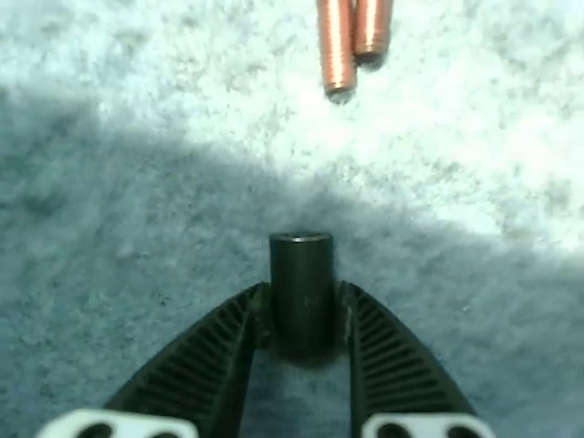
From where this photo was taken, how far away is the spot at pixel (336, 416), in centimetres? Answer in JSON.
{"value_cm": 12.8}
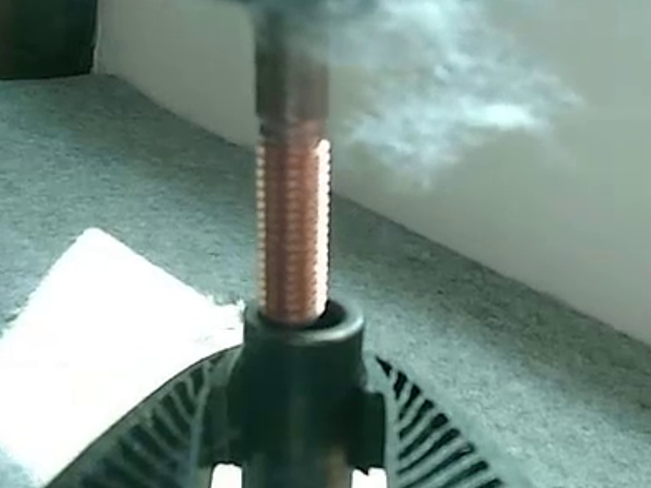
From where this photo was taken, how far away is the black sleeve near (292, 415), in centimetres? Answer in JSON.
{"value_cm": 11.2}
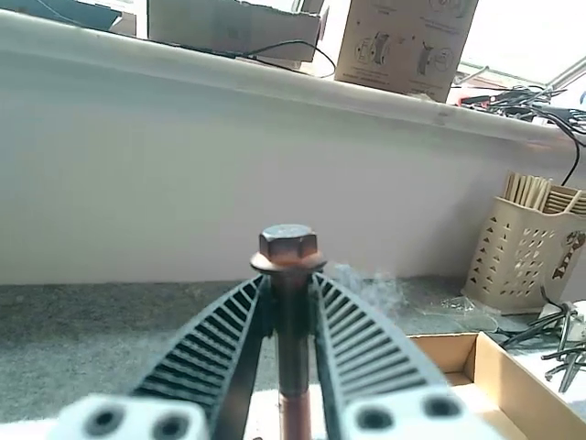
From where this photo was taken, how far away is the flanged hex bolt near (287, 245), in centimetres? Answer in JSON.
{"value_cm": 12.3}
